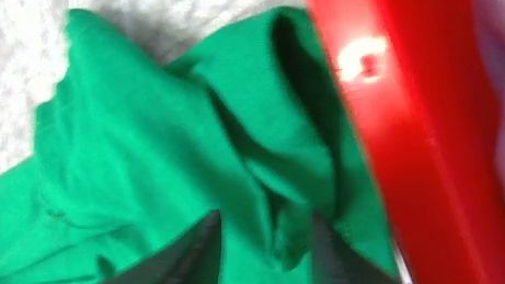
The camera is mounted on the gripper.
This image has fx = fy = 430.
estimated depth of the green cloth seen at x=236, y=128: 7 inches
